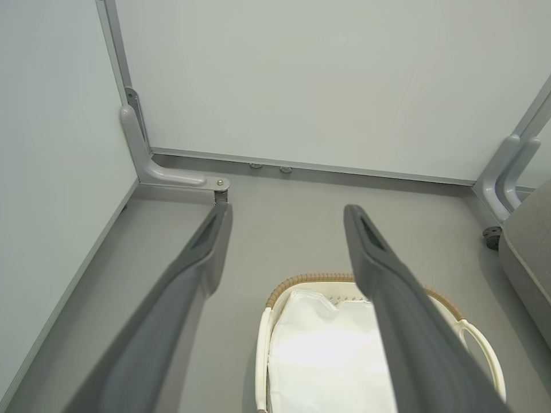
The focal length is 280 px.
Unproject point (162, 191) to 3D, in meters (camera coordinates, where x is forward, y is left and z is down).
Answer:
(0.745, 0.297, -0.039)

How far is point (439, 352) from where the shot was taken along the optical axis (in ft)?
0.19

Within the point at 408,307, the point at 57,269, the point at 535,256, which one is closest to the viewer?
the point at 408,307

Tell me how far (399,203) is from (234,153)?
49.3 centimetres

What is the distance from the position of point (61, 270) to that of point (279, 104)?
530mm

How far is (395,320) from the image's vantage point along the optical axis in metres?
0.07

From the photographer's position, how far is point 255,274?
1.961ft

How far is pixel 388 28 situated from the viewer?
53.8 centimetres

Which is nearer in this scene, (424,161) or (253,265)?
(253,265)

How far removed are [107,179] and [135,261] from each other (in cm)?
18.0

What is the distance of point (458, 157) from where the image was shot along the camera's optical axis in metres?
0.74

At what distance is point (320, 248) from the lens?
2.179 ft

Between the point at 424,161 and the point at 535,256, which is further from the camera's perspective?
the point at 424,161

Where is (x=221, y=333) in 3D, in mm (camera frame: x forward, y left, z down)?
(506, 96, 226)

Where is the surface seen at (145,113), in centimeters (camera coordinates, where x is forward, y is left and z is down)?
(67.6, 31.5, -22.7)

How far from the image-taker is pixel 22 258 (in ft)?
1.14

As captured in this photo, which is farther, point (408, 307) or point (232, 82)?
point (232, 82)

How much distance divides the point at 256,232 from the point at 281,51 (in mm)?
404

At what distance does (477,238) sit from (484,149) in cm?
23.9

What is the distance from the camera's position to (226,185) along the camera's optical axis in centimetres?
68.0

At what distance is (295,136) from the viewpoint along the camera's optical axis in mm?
714

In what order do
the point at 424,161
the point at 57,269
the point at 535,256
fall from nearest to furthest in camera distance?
the point at 57,269
the point at 535,256
the point at 424,161

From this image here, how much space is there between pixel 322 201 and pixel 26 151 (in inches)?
24.77
